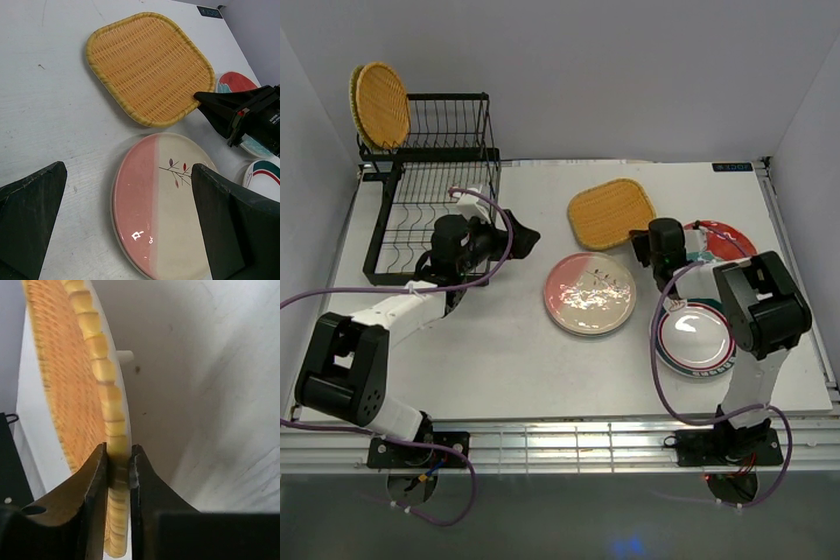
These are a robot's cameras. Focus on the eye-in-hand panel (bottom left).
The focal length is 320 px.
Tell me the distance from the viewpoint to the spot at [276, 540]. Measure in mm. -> 32
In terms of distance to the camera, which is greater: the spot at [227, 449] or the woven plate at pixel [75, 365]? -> woven plate at pixel [75, 365]
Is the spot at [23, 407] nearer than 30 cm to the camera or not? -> no
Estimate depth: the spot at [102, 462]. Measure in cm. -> 12
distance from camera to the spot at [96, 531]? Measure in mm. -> 92
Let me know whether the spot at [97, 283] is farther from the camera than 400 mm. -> no
